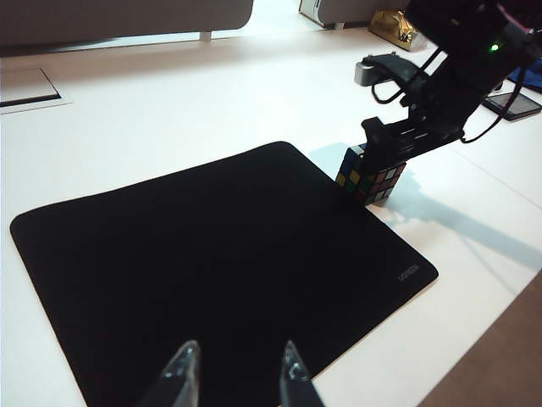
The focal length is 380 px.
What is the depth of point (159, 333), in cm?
32.6
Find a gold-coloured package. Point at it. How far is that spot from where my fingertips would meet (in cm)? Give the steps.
Where the fingertips would meet: pixel (240, 358), depth ≈ 9.5 cm
Gold-coloured package: pixel (390, 25), depth ≈ 102.9 cm
Ahead = object depth − fingertip depth = 102.9 − 9.5 = 93.4 cm
Right of the fingertips ≈ 30.9 cm
Down from the fingertips ≈ -51.6 cm
Total distance = √(ahead² + right² + down²) = √(93.4² + 30.9² + (-51.6)²) = 111.1 cm
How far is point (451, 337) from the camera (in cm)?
38.9
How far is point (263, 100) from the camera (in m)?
0.66
